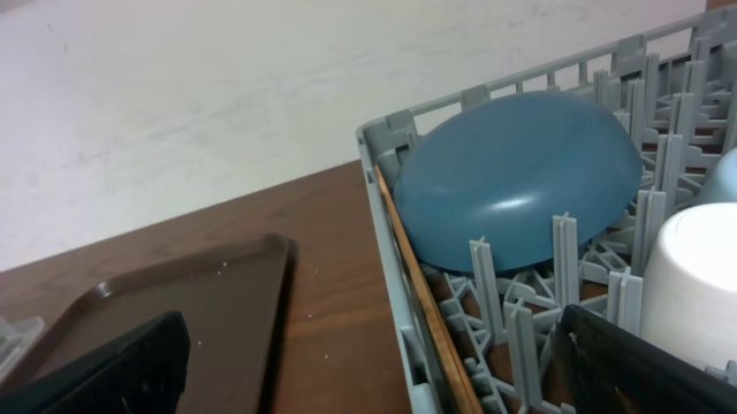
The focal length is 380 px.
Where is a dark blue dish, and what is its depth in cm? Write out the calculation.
Pixel: (531, 159)
Edge pixels: (405, 227), (627, 135)
Span in pixels = √((627 - 405)² + (227 - 135)²) = 240 px
True span ≈ 17.2 cm
Distance from the camera = focal length · true span / span in pixels = 380 · 17.2 / 240 = 27.2 cm
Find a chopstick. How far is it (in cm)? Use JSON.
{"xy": [464, 396], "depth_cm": 17.7}
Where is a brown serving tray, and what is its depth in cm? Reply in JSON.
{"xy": [221, 285], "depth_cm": 42.9}
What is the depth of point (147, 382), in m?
0.08
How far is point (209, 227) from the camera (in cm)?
57.9
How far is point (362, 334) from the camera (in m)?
0.32
